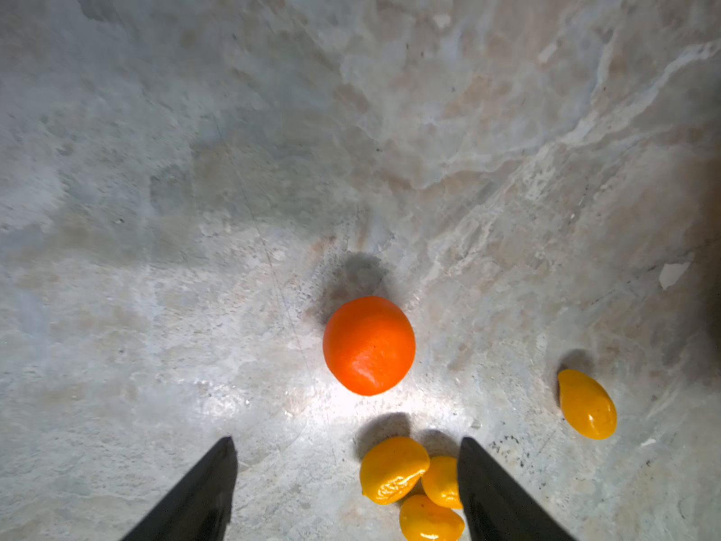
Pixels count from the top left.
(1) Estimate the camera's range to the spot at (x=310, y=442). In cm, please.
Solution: 16.8 cm
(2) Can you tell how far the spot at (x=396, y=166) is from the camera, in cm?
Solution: 14.7 cm
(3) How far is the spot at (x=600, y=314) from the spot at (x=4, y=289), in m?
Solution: 0.304 m
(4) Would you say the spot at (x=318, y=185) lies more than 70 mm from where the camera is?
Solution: Yep
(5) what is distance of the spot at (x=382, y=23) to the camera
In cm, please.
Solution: 13.4 cm
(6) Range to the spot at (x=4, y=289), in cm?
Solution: 12.6 cm
